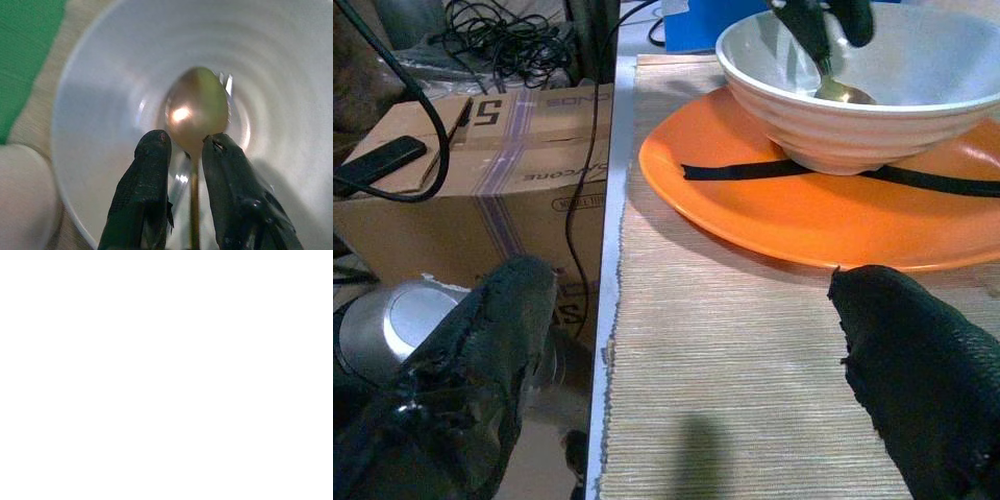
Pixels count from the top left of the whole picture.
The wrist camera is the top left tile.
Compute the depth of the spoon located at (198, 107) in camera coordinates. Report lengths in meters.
Approximately 0.128 m

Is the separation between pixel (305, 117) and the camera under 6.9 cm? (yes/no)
No

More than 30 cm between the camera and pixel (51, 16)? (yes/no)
No

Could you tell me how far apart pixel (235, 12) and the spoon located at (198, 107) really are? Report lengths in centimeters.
Approximately 5.5 cm

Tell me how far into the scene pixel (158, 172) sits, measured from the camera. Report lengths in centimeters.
Approximately 7.1 cm

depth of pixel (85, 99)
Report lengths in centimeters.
Approximately 13.5 cm

